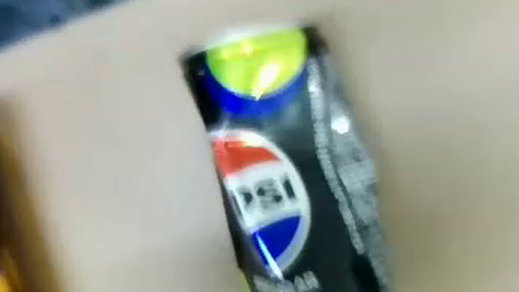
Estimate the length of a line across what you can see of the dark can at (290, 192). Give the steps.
True size ≈ 5.4 cm
Edges: (226, 211), (373, 169)
Size in pixels = sqrt((373 - 226)^2 + (211 - 169)^2) = 153 px
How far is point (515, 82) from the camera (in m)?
0.201
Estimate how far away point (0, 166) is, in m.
0.229
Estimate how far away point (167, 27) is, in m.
0.212
